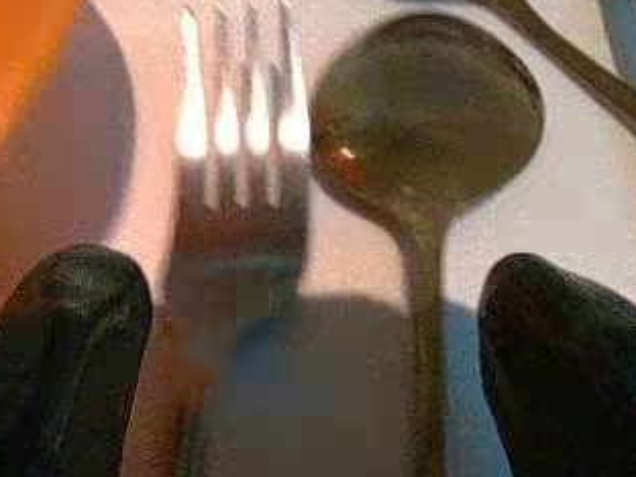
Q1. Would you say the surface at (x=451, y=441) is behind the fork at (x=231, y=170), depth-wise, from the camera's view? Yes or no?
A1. no

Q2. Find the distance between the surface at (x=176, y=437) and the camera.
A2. 122 mm

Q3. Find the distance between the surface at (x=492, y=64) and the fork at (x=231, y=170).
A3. 54 mm

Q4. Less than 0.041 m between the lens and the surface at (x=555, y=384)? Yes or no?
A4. no

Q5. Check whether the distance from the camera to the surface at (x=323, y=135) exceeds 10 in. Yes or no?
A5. no

